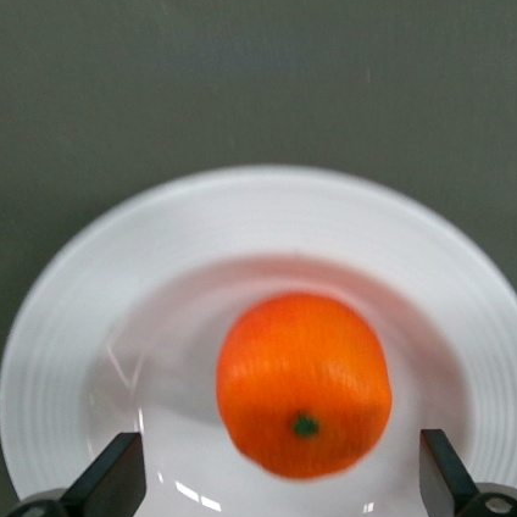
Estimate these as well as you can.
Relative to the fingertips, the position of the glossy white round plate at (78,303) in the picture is higher.
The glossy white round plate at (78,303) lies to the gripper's left.
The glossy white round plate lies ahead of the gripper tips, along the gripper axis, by 1.5 cm.
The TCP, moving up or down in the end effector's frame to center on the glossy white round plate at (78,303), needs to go 5.4 cm up.
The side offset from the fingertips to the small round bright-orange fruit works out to 0.7 cm right.
